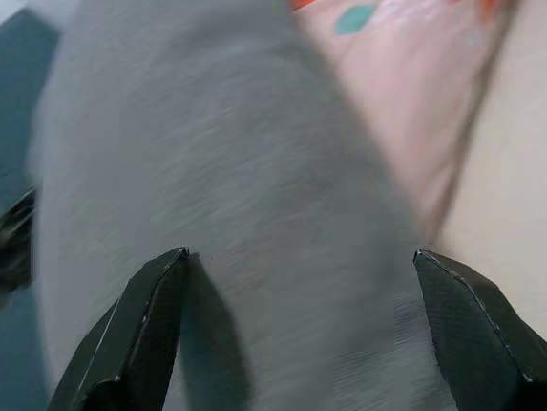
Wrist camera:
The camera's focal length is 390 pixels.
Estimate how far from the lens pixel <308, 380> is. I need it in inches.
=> 3.7 in
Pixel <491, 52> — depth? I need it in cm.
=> 31.4 cm
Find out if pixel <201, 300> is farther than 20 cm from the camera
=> no
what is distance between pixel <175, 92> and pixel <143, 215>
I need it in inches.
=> 1.8 in
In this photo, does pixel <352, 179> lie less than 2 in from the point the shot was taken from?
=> no
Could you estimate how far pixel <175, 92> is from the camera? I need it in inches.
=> 5.2 in
